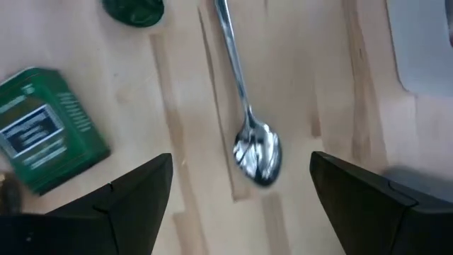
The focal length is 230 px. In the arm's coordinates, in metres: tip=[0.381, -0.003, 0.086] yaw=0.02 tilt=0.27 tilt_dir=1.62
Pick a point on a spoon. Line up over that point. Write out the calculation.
Spoon: at (249, 134)
Spot straight below the gripper: (238, 139)
Error right in the image ~ 0.009 m
Error up in the image ~ 0.004 m
Image right, in the arm's axes = (cos(yaw), sin(yaw)) = (cos(0.02), sin(0.02)) = (1.000, 0.020)
Image up, in the arm's axes = (-sin(yaw), cos(yaw)) = (-0.020, 1.000)
Move = error right * image right + error up * image up = 0.009 * (1.000, 0.020) + 0.004 * (-0.020, 1.000) = (0.009, 0.004) m
New position = tip + move = (0.381, -0.003) + (0.009, 0.004) = (0.390, 0.001) m
Length of the move = sqrt(0.009**2 + 0.004**2) = 0.010 m
Lined up to begin with (within 0.02 m)? 0.010 < 0.02, so yes
